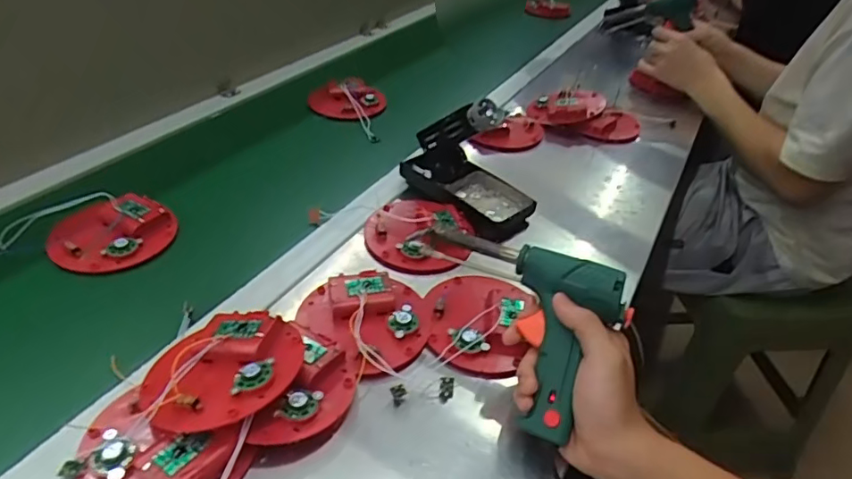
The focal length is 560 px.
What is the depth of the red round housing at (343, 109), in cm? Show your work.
Endpoints: (309, 107), (384, 94)
Actual size: about 12.5 cm
Size in pixels = sqrt((384 - 309)^2 + (107 - 94)^2) = 76 px
Depth = focal length * actual size / size in pixels = 560 * 12.5 / 76 = 92.1 cm
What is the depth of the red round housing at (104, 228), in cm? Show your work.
Endpoints: (46, 255), (176, 217)
Actual size: about 14.4 cm
Size in pixels = sqrt((176 - 46)^2 + (255 - 217)^2) = 135 px
Depth = focal length * actual size / size in pixels = 560 * 14.4 / 135 = 59.7 cm
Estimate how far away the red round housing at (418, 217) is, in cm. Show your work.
Endpoints: (363, 232), (473, 232)
Actual size: about 12.1 cm
Size in pixels = 473 - 363 = 110 px
Depth = focal length * actual size / size in pixels = 560 * 12.1 / 110 = 61.6 cm
